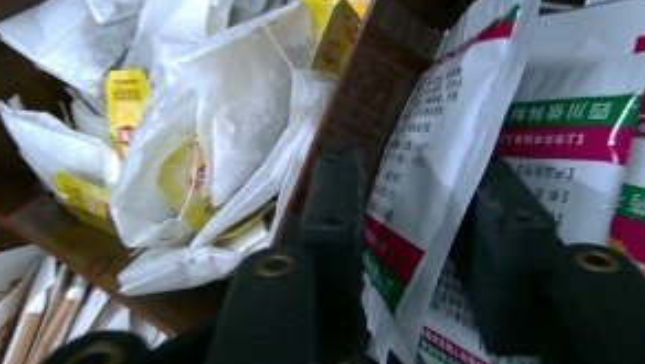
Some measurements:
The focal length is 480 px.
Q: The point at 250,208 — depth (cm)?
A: 12.1 cm.
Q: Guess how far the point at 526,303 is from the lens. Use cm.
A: 6.6 cm.
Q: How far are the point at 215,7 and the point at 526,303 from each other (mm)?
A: 105 mm.
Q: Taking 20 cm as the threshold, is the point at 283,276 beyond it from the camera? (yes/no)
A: No.
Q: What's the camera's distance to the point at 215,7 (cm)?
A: 12.8 cm.
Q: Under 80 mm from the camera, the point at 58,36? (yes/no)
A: No.
